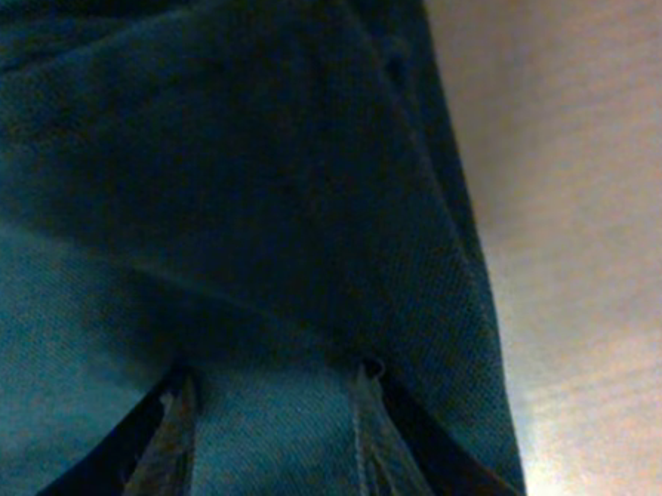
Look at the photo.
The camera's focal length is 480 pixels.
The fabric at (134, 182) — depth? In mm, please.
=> The depth is 84 millimeters.
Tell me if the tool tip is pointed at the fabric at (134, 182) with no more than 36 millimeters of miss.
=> No.
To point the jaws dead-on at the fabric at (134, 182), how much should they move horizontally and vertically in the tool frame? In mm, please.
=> It's 24 millimeters left and 43 millimeters up in the gripper's frame.
